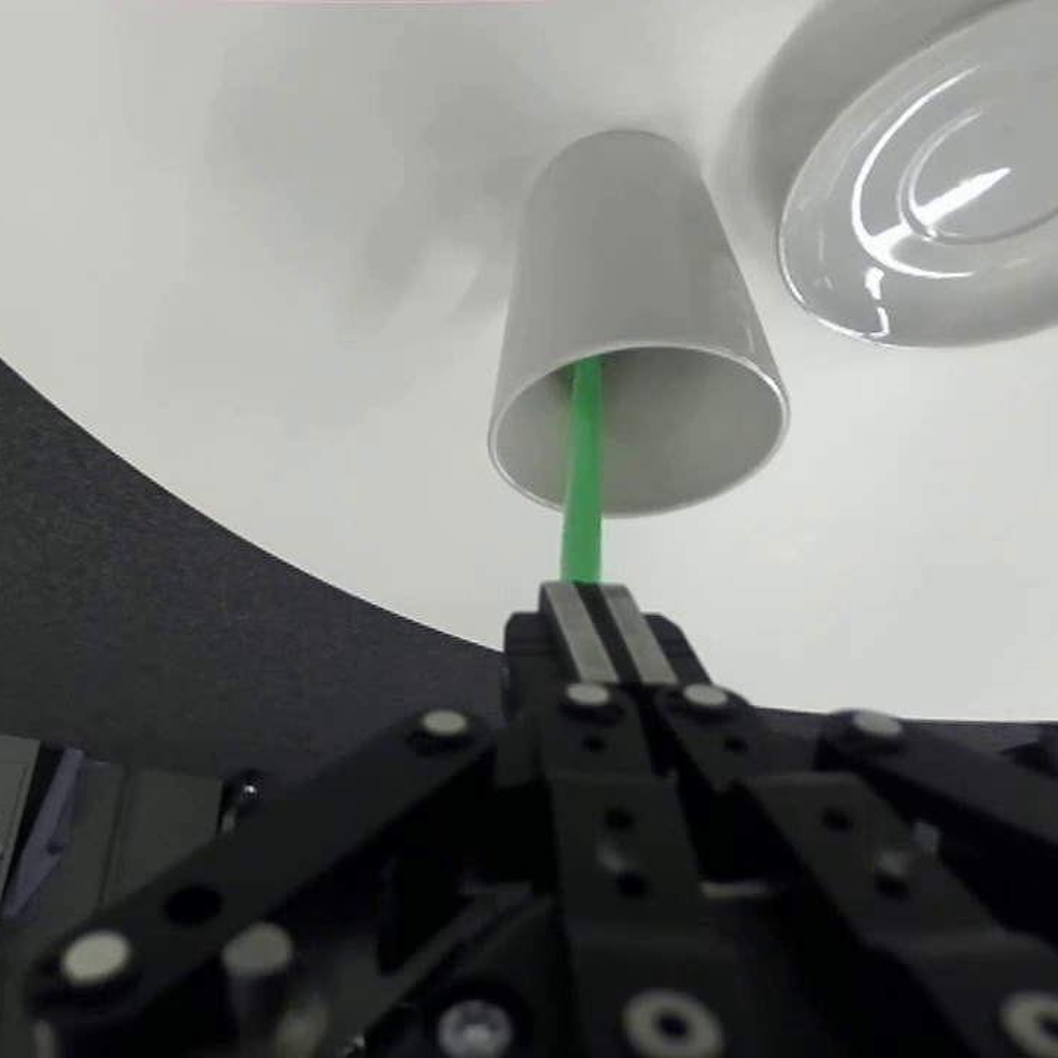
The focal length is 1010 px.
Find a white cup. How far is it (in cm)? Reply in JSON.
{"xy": [629, 296], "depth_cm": 28.0}
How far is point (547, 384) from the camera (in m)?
0.346
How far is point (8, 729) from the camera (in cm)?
300.7
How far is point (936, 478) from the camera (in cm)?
48.6
